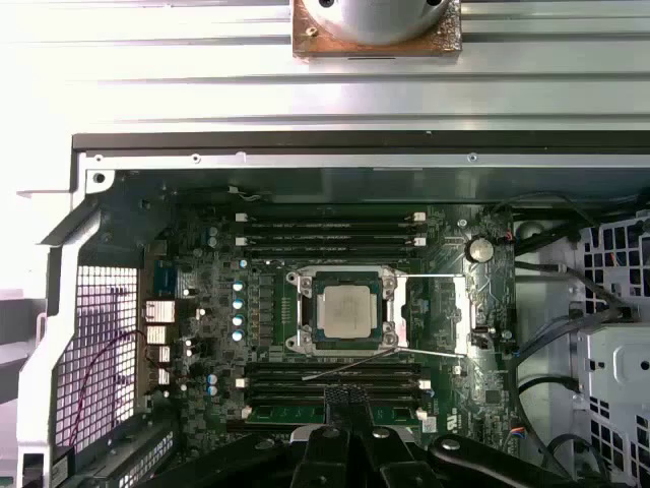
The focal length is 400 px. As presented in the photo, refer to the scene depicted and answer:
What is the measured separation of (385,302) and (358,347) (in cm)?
4.4

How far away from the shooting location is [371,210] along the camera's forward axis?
1.116ft

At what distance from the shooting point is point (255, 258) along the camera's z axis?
0.344 m

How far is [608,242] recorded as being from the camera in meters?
0.313

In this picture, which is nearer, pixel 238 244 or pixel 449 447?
pixel 449 447

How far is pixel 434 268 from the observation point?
33.9 cm

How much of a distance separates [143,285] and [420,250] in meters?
0.225

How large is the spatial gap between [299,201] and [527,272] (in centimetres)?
21.1

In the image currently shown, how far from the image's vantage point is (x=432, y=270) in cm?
33.9

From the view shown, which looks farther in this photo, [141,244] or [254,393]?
[254,393]

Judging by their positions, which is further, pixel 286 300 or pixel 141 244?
pixel 286 300

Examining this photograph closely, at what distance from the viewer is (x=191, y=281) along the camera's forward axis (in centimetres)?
34.5

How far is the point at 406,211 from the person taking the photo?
33.6cm

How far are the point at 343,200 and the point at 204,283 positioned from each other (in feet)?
0.451

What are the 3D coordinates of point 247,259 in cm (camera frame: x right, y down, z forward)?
(-6.4, 1.0, 34.4)

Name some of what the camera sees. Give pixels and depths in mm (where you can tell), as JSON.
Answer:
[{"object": "cpu cover", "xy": [437, 316], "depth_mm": 337}, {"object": "thin wire lever", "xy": [350, 365]}]

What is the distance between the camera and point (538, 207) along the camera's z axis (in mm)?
338

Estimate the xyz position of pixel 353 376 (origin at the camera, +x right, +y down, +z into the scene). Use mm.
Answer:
(26, 106, 334)
